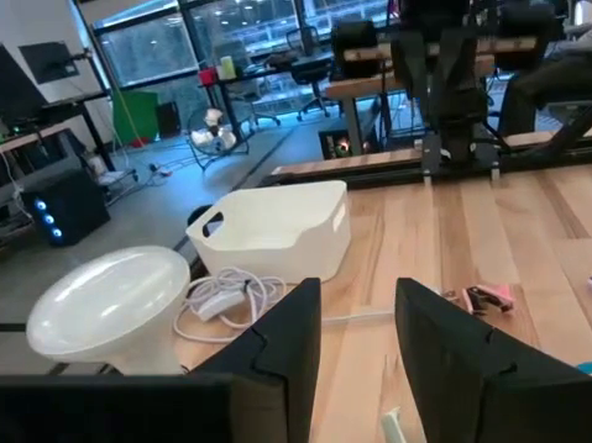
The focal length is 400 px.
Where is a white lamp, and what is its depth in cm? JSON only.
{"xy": [100, 321], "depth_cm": 21.5}
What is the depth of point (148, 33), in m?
4.239
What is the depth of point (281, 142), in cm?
412.5
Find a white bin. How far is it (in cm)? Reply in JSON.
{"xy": [298, 241], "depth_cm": 45.7}
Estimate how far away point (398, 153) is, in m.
0.834
